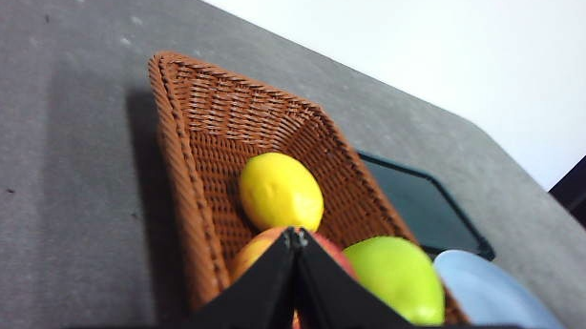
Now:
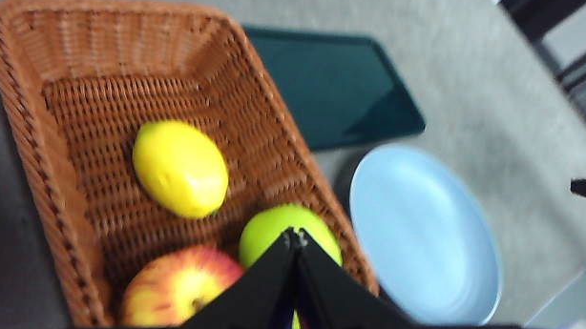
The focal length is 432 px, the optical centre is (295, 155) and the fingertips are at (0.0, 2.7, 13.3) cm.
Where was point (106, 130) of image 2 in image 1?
[214, 169]
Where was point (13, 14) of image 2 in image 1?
[168, 61]
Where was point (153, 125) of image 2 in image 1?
[263, 154]
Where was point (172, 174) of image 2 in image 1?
[278, 184]
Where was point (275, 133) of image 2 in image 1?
[361, 194]
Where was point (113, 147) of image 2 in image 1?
[220, 181]
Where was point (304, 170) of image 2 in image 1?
[391, 222]
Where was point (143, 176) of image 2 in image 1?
[250, 191]
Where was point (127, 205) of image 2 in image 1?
[232, 225]
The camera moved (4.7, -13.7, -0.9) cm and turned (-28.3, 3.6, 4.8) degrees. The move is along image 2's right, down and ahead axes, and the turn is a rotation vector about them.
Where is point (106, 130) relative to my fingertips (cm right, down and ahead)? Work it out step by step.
In image 1: (214, 169)
Lens distortion: small
Without the rotation = (214, 169) rotated by (28.3, -3.6, -4.8) degrees = (166, -52)
Disparity in y = -52 − 130 = -182 px
Pixels from centre = -52 − 155 = -207 px
Depth = (focal length × move down − pixels from centre × move ahead) / disparity = (432 × (-13.7) − (-207) × (-0.9)) / (-182) = (-5918.4 − 186.3) / (-182) = -6104.7 / (-182) = 33.5 cm
Right of the camera = (x − centre x) × depth / focal length = (106 − 295) × 33.5 / 432 = -14.7 cm
Down from the camera = (y − centre y) × depth / focal length = (130 − 155) × 33.5 / 432 = -1.9 cm
Offset = (right, down, depth) − fingertips = (-14.7, -1.9, 33.5) − (0.0, 2.7, 13.3) = (-14.7, -4.6, 20.2) cm
Between the fingers? no
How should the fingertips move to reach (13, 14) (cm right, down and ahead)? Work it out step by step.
In image 1: (168, 61)
Lens distortion: small
Without the rotation = (168, 61) rotated by (28.3, -3.6, -4.8) degrees = (76, -203)
Disparity in y = -203 − 14 = -217 px
Pixels from centre = -203 − 155 = -358 px
Depth = (focal length × move down − pixels from centre × move ahead) / disparity = (432 × (-13.7) − (-358) × (-0.9)) / (-217) = (-5918.4 − 322.2) / (-217) = -6240.6 / (-217) = 28.8 cm
Right of the camera = (x − centre x) × depth / focal length = (13 − 295) × 28.8 / 432 = -18.8 cm
Down from the camera = (y − centre y) × depth / focal length = (14 − 155) × 28.8 / 432 = -9.4 cm
Offset = (right, down, depth) − fingertips = (-18.8, -9.4, 28.8) − (0.0, 2.7, 13.3) = (-18.8, -12.1, 15.5) cm
Between the fingers? no
